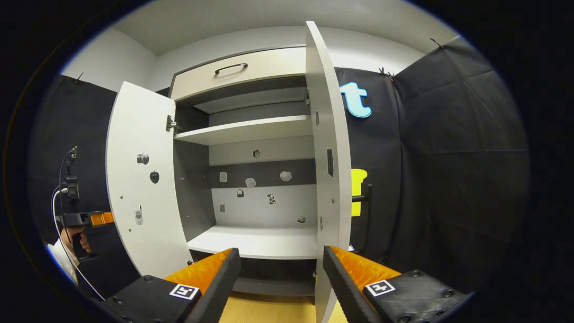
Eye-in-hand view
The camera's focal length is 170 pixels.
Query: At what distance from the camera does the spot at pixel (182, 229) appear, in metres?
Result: 0.197 metres
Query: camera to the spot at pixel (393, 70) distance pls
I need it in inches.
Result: 16.7 inches
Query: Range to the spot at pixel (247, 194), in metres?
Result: 0.303 metres
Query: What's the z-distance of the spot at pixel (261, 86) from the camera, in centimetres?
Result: 21.2 centimetres
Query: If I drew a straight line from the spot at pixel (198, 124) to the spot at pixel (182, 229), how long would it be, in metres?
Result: 0.207 metres
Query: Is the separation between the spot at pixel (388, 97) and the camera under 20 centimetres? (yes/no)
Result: No
